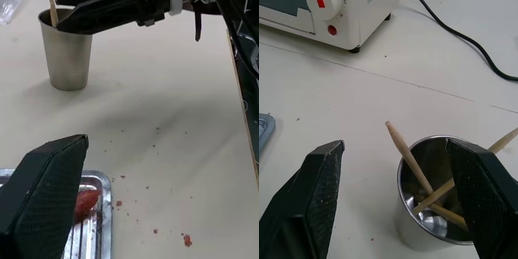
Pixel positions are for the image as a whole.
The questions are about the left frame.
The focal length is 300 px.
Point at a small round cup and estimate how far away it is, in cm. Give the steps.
Location: (67, 58)
Opposite edges: (44, 53), (91, 45)
Apparent span = sqrt((91 - 44)^2 + (53 - 45)^2) = 48 px
Actual span: about 5.5 cm
Depth = focal length * actual span / apparent span = 300 * 5.5 / 48 = 34.4 cm
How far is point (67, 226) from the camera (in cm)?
8.2
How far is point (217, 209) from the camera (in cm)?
27.0
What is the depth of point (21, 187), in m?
0.064
